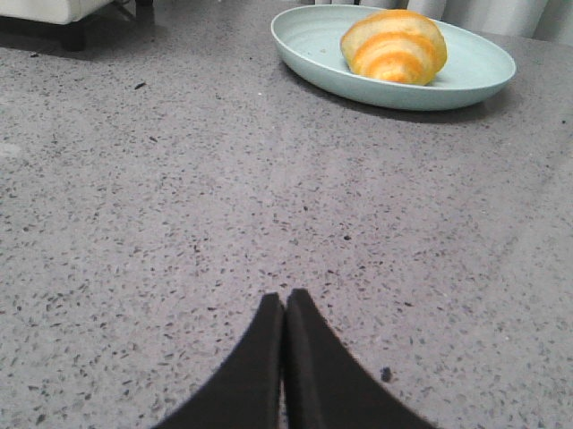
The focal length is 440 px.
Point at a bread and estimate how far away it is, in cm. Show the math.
Location: (397, 45)
Edges: (341, 39), (446, 51)
Size in pixels = √((446 − 341)² + (51 − 39)²) = 106 px
Physical size ≈ 8.3 cm
Depth = focal length × physical size ÷ size in pixels = 440 × 8.3 ÷ 106 = 34.5 cm
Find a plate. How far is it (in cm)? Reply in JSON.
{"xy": [478, 69], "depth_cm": 38.8}
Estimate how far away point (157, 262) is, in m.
0.180
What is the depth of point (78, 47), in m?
0.339
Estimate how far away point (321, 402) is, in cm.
6.7
